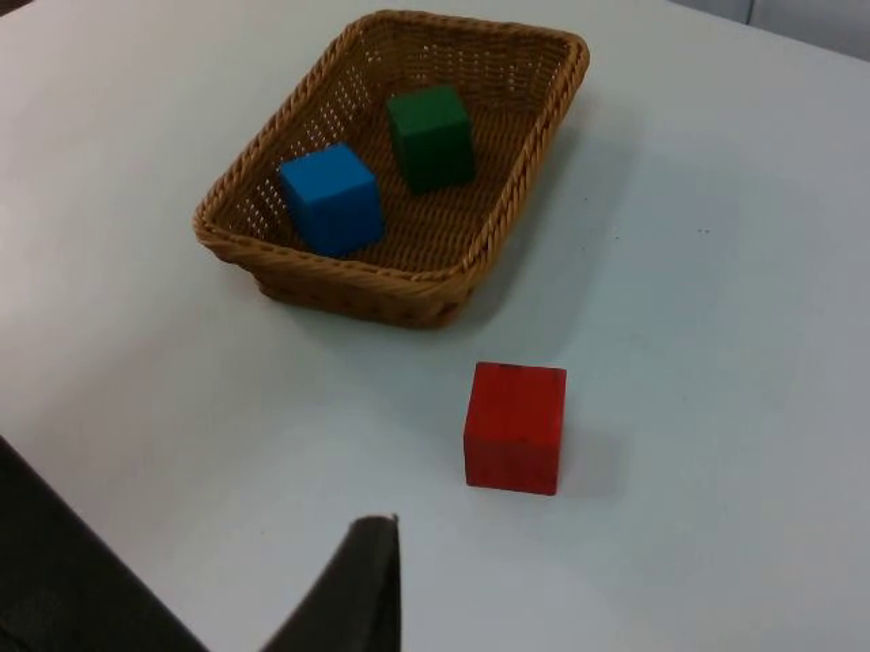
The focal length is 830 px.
What's the minimum gripper opening that fits around the red cube?
a. 4.9cm
b. 2.9cm
-> a
Could you work out the distance between the basket at x=355, y=279 and the red cube at x=515, y=425?
a. 6.3cm
b. 13.0cm
-> b
